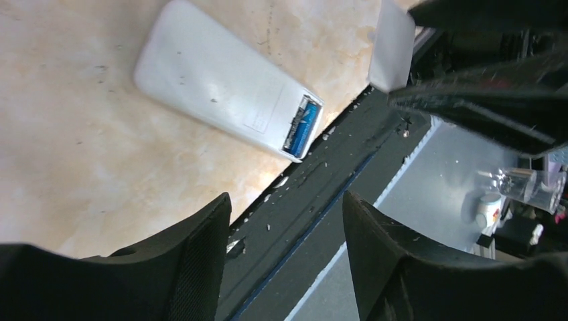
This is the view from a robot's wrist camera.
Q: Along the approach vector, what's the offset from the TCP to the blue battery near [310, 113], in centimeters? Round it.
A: 9
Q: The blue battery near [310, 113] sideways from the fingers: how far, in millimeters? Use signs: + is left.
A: -16
